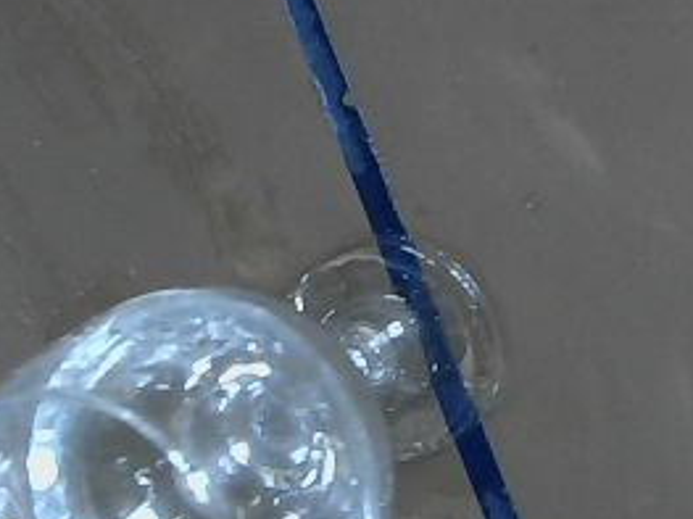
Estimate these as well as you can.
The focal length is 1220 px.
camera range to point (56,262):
41.8cm.
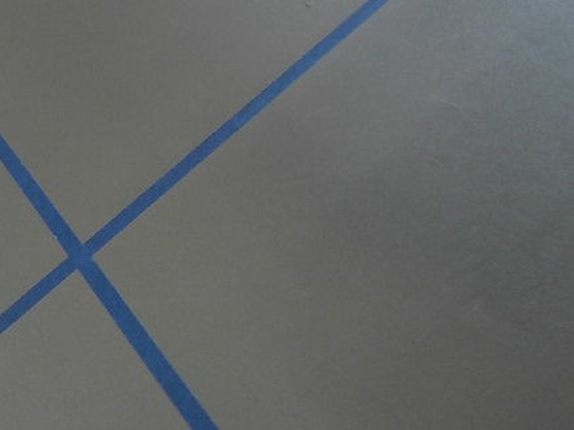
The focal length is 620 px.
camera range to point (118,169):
36.2cm.
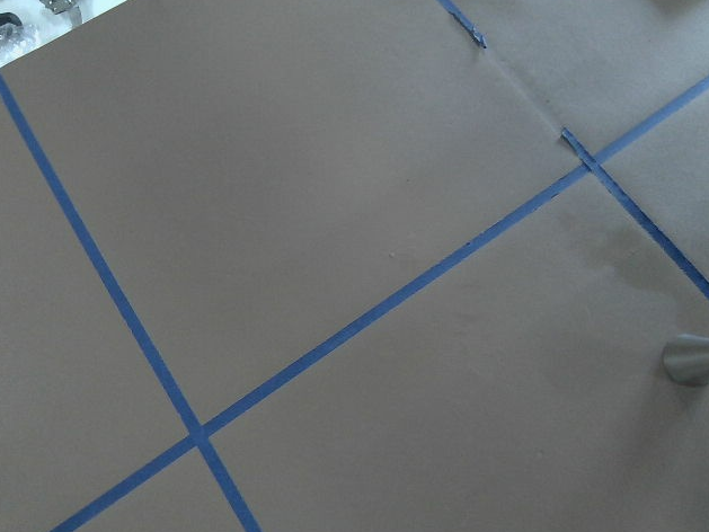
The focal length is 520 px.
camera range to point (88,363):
41.8cm.
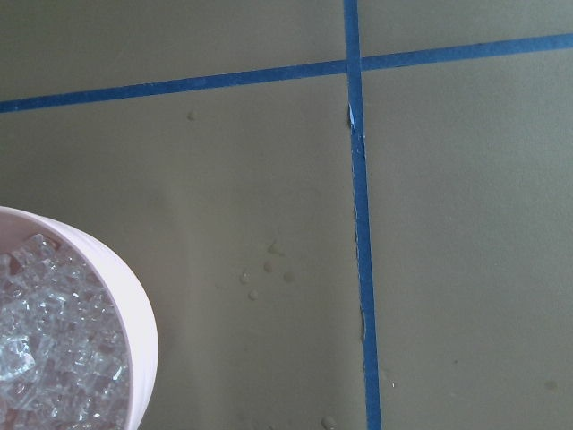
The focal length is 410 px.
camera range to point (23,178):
35.7cm.
